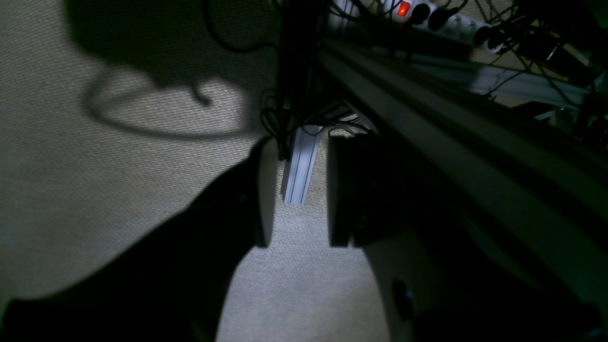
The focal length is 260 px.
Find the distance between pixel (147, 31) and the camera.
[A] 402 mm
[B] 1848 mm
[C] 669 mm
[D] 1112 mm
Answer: [A]
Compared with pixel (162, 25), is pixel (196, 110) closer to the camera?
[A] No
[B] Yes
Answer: [A]
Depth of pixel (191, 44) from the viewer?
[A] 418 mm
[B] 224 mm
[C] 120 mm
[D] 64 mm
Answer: [A]
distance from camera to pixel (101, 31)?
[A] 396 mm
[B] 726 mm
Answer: [A]
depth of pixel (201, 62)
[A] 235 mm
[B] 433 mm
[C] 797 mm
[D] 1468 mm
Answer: [B]
